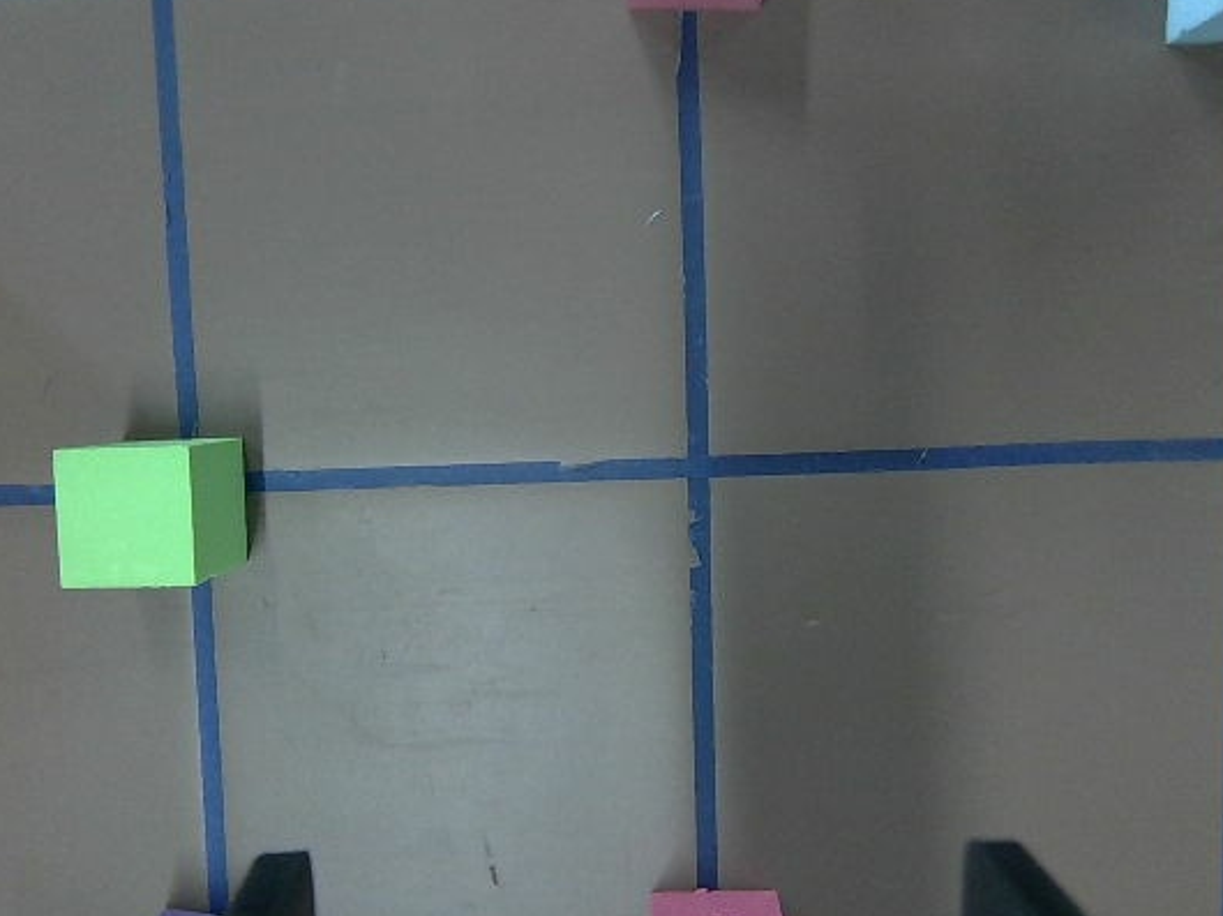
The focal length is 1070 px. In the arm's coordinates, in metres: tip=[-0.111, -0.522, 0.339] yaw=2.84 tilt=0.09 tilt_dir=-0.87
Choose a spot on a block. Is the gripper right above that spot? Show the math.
Block: pixel (151, 511)
Where the gripper would land: (631, 567)
Gap right in the image ≈ -0.200 m
Gap up in the image ≈ 0.032 m
Image right, in the arm's axes = (cos(yaw), sin(yaw)) = (cos(2.84), sin(2.84)) = (-0.955, 0.297)
Image up, in the arm's axes = (-sin(yaw), cos(yaw)) = (-0.297, -0.955)
Move = gap right * image right + gap up * image up = -0.200 * (-0.955, 0.297) + 0.032 * (-0.297, -0.955) = (0.181, -0.090) m
Target = tip + move = (-0.111, -0.522) + (0.181, -0.090) = (0.070, -0.612) m
Distance to move = sqrt(0.181^2 + (-0.090)^2) = 0.202 m
Lined up (within 0.02 m)? 0.202 >= 0.02, so no
